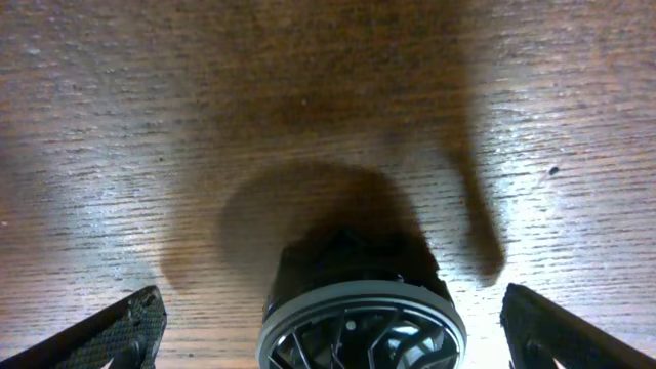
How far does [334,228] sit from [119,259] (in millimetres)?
61

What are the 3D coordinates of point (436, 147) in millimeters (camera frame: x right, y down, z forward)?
(25, -8, 75)

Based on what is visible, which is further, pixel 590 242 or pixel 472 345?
pixel 472 345

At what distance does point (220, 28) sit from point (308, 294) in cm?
5.8

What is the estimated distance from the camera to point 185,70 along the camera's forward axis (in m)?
0.065

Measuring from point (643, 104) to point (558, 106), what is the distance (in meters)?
0.018

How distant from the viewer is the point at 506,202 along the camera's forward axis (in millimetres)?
84

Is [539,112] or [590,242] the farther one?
[590,242]

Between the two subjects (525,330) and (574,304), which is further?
(574,304)

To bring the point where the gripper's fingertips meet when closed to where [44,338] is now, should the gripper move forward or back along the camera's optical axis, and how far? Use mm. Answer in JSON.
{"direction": "forward", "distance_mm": 18}

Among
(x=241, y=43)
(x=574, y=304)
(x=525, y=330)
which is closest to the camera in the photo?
(x=241, y=43)

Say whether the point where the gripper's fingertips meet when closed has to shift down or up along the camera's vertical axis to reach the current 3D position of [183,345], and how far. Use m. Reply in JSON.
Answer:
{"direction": "down", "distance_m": 0.023}

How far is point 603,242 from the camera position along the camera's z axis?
3.65 inches

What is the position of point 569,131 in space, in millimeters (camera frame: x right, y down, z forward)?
(55, -12, 74)

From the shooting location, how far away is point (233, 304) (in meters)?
0.105

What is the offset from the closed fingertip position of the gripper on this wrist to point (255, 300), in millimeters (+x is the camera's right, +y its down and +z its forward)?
(-21, 2, 9)

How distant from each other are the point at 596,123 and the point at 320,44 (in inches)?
2.48

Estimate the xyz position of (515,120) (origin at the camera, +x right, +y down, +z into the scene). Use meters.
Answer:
(0.041, -0.014, 0.072)

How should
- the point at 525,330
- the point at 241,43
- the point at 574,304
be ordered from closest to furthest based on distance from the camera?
the point at 241,43, the point at 525,330, the point at 574,304

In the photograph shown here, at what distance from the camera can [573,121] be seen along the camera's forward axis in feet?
0.238

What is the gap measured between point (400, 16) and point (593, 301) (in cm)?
11.1

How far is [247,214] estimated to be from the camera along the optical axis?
85mm

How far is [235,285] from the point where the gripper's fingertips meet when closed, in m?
0.028

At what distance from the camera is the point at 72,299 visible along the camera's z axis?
4.03 inches

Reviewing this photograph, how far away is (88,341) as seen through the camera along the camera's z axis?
0.066m

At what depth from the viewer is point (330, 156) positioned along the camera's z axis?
7.6 cm

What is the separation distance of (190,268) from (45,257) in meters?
0.040
